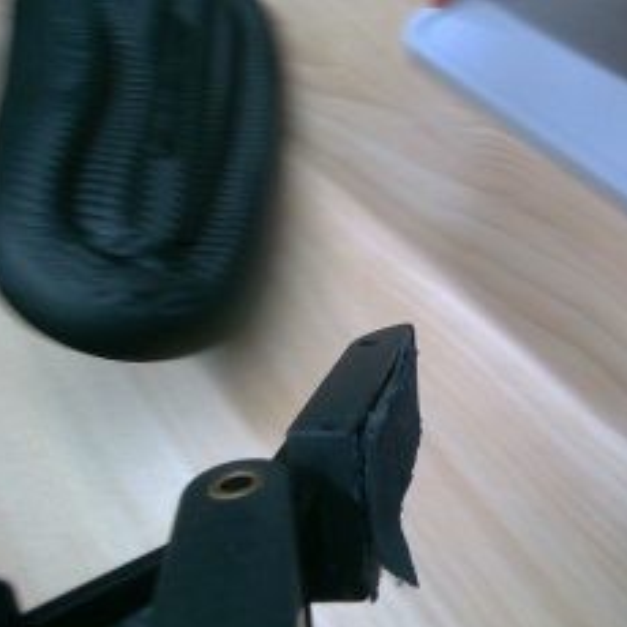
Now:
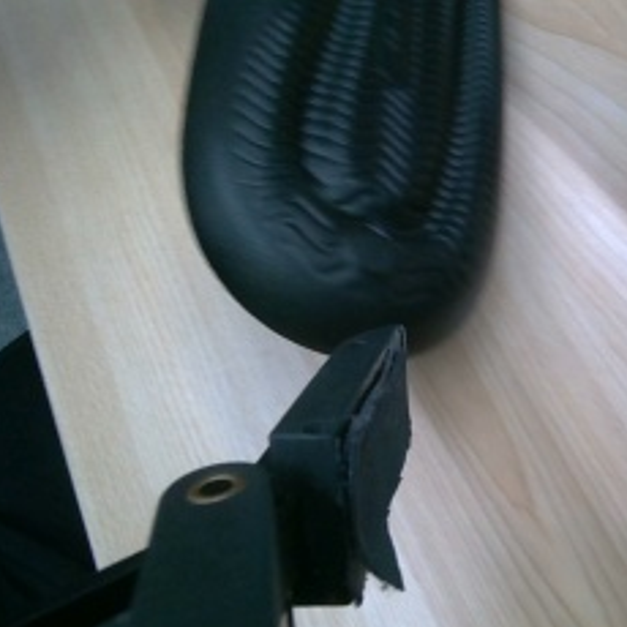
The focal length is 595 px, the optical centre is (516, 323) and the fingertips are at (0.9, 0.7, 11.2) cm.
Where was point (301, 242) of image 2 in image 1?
[76, 278]
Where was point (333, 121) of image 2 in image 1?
[105, 188]
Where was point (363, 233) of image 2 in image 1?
[134, 266]
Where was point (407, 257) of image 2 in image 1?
[173, 280]
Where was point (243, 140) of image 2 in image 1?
[20, 210]
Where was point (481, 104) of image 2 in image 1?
[252, 161]
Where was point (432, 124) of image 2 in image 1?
[201, 180]
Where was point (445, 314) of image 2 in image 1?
[216, 320]
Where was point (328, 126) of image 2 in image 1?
[100, 192]
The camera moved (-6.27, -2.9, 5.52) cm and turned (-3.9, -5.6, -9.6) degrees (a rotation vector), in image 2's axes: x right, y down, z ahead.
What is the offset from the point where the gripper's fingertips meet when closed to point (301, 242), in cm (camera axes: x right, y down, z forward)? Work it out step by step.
Same point in image 1: (76, 278)
Lens distortion: small
Without the rotation = (76, 278) rotated by (3.9, 5.6, 9.6) degrees = (172, 177)
Parallax in x = 172 - 301 = -129 px
Pixels from centre = 172 - 516 = -344 px
Depth = (focal length * move right - pixels from centre * move ahead) / parallax = (595 * (-6.27) - (-344) * 5.52) / (-129) = (-3730.65 - (-1898.88)) / (-129) = -1831.77 / (-129) = 14.2 cm
Right of the camera = (x - centre x) * depth / focal length = (301 - 516) * 14.2 / 595 = -5.1 cm
Down from the camera = (y - centre y) * depth / focal length = (242 - 323) * 14.2 / 595 = -1.9 cm
From the fingertips = (right, down, depth) - fingertips = (-5.1, -1.9, 14.2) - (0.9, 0.7, 11.2) = (-6.0, -2.6, 3.0) cm
Is that point where the fingertips would close? no
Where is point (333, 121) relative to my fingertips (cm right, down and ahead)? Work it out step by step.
Same point in image 1: (105, 188)
Lens distortion: small
Without the rotation = (105, 188) rotated by (3.9, 5.6, 9.6) degrees = (208, 94)
Parallax in x = 208 - 333 = -125 px
Pixels from centre = 208 - 516 = -308 px
Depth = (focal length * move right - pixels from centre * move ahead) / parallax = (595 * (-6.27) - (-308) * 5.52) / (-125) = (-3730.65 - (-1700.16)) / (-125) = -2030.49 / (-125) = 16.2 cm
Right of the camera = (x - centre x) * depth / focal length = (333 - 516) * 16.2 / 595 = -5.0 cm
Down from the camera = (y - centre y) * depth / focal length = (121 - 323) * 16.2 / 595 = -5.5 cm
From the fingertips = (right, down, depth) - fingertips = (-5.0, -5.5, 16.2) - (0.9, 0.7, 11.2) = (-5.9, -6.2, 5.0) cm
Is that point where the fingertips would close? no
